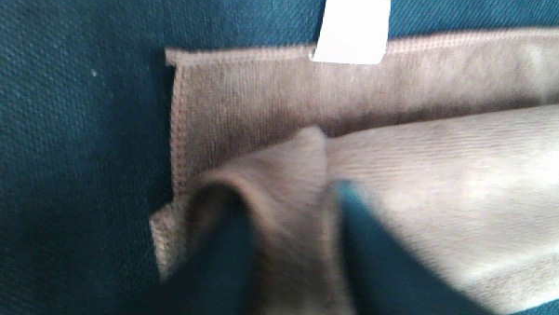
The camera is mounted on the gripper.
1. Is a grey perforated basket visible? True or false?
False
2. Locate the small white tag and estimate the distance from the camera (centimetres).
(351, 23), 18.8 cm
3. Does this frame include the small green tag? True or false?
False
